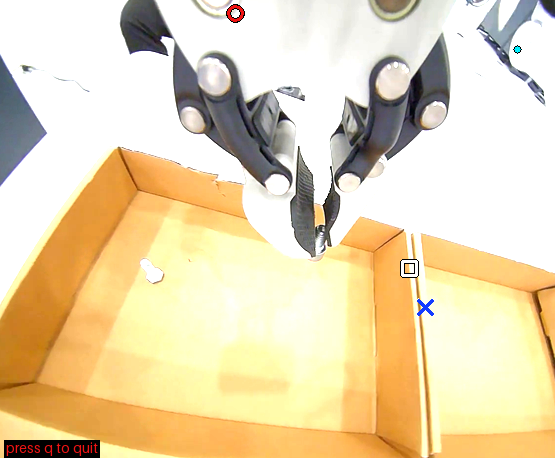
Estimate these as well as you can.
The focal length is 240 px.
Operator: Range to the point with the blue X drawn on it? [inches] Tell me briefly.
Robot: Close to 8.3 inches.
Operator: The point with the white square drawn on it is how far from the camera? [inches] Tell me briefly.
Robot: About 9.0 inches from the camera.
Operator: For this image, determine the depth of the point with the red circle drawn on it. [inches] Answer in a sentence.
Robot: The depth is 2.0 inches.
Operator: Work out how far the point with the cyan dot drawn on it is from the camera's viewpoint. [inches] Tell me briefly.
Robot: Somewhere near 19.0 inches.
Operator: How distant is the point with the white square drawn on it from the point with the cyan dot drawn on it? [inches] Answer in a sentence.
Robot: I'd say 27.4 inches.
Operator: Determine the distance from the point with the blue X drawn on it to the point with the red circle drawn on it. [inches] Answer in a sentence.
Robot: They're about 10.0 inches apart.
